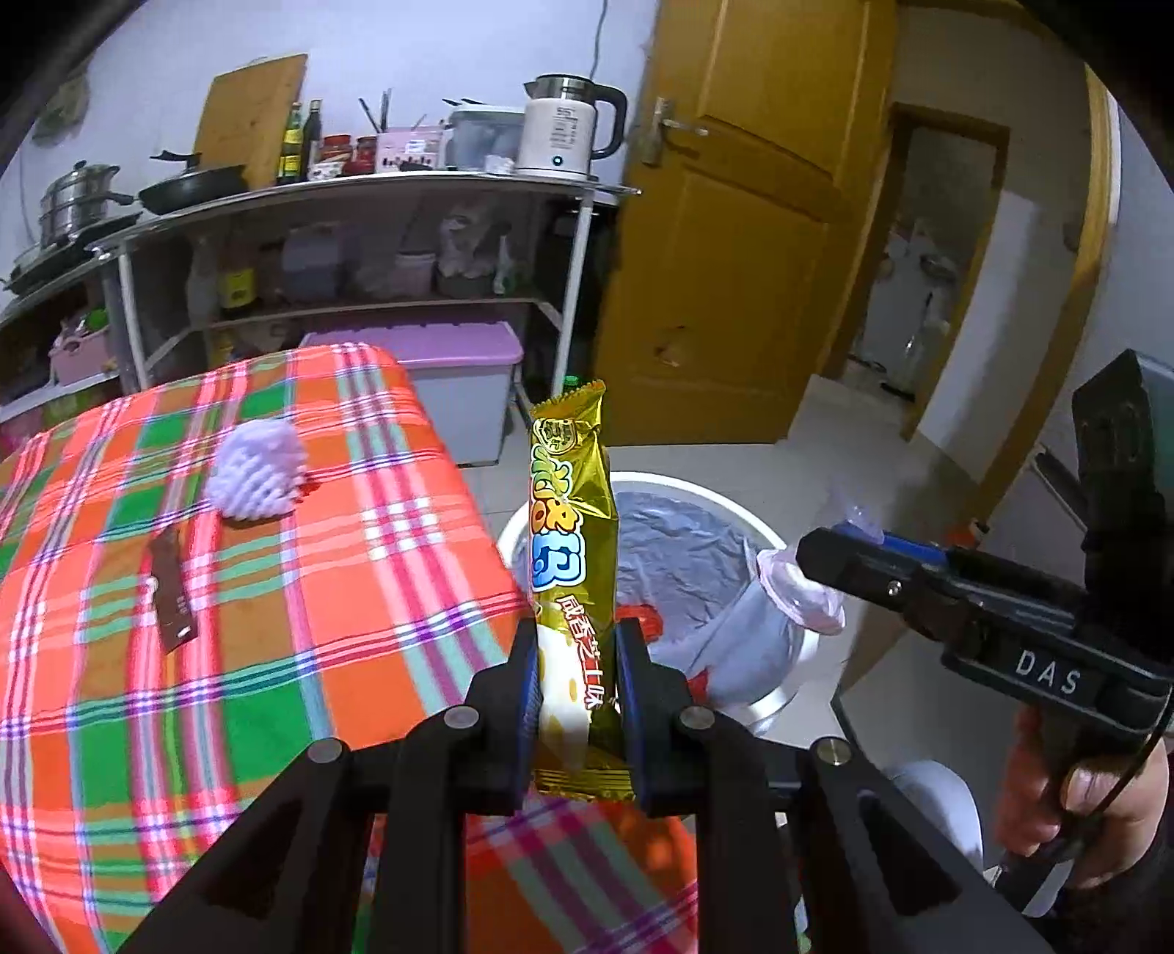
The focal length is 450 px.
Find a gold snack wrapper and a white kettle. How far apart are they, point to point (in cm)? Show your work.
Gold snack wrapper: pixel (572, 505), depth ≈ 13.1 cm
White kettle: pixel (548, 153), depth ≈ 65.0 cm
Gap in the image plane ≈ 67.8 cm
Depth gap = 65.0 - 13.1 = 51.9 cm
Distance = sqrt(gap in the image plane^2 + depth gap^2) = sqrt(67.8^2 + 51.9^2) = 85.4 cm
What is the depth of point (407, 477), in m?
0.280
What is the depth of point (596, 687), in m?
0.102
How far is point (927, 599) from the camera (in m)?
0.098
